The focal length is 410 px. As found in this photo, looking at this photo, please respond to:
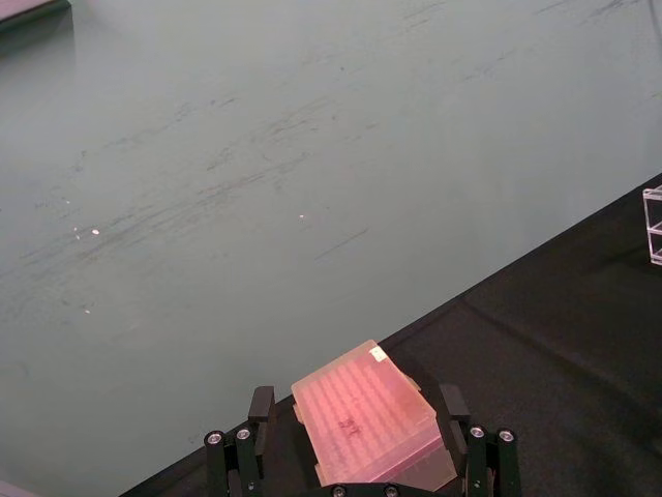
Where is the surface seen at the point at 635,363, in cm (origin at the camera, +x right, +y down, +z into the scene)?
(21.4, 8.6, 28.5)

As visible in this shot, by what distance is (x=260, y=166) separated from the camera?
69.3cm

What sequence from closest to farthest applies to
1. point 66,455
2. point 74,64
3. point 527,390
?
point 527,390, point 74,64, point 66,455

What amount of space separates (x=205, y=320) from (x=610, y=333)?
1.967 ft

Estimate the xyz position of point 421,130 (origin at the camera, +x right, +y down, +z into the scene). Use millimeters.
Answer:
(168, -213, 775)

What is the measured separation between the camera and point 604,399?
271 millimetres

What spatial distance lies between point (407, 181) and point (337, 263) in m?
0.207

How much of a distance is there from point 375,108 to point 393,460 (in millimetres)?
623

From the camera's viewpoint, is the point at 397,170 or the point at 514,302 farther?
the point at 397,170

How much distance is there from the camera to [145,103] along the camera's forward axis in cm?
61.7

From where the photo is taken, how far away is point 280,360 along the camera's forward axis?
78.4 centimetres

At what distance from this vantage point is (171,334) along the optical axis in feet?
2.297

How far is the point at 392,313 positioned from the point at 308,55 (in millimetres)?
516

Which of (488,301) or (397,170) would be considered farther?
(397,170)

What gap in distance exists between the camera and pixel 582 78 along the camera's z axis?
86.6 cm

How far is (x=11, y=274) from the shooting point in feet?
1.970

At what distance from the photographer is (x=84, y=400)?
0.671 meters

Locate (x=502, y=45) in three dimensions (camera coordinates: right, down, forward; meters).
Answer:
(0.329, -0.384, 0.786)

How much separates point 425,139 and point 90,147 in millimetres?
572

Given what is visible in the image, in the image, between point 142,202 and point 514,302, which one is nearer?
point 514,302

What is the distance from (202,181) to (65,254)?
0.765 ft

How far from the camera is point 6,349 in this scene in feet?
2.025

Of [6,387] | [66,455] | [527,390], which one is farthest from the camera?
[66,455]
